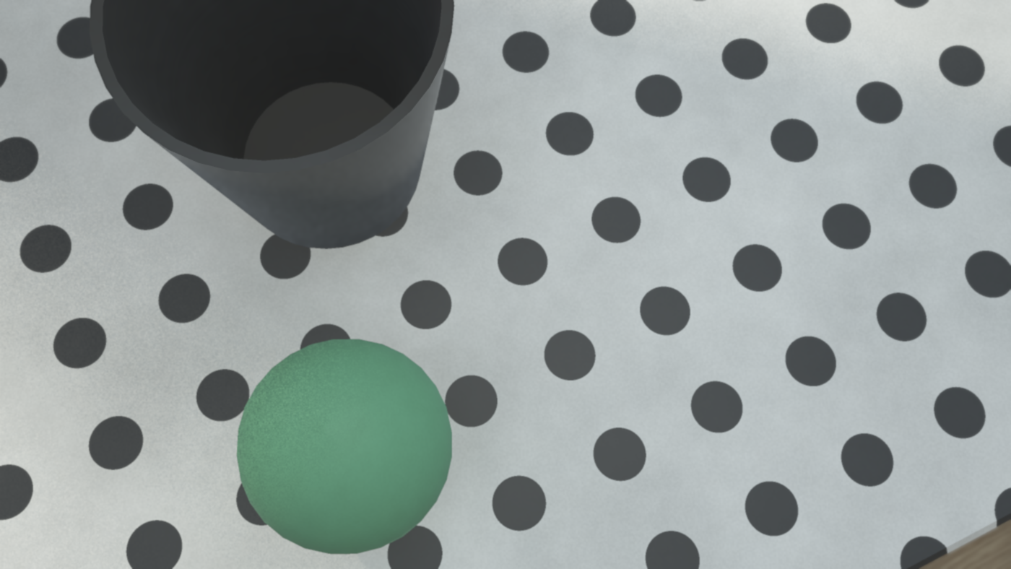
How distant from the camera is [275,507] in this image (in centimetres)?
23.4

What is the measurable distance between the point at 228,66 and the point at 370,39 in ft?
0.14

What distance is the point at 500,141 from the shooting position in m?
0.31

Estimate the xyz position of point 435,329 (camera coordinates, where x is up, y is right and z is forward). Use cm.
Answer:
(-1.4, -2.1, 29.5)

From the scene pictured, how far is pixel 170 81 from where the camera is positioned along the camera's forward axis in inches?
10.05

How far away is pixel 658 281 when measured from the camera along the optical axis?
0.989 ft

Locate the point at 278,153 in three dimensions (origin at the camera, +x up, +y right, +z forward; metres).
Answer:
(0.042, -0.073, 0.306)

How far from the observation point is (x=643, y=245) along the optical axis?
0.30 metres

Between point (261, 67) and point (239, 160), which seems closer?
point (239, 160)

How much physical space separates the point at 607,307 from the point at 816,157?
0.09 metres

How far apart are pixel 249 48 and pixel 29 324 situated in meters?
0.11

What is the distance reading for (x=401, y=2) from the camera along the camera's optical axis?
261 millimetres

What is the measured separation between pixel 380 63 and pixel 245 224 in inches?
2.60

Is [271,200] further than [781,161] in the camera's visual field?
No

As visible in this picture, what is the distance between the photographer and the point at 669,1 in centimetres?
33.1

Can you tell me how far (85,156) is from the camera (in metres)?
0.31

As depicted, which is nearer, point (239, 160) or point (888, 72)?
point (239, 160)
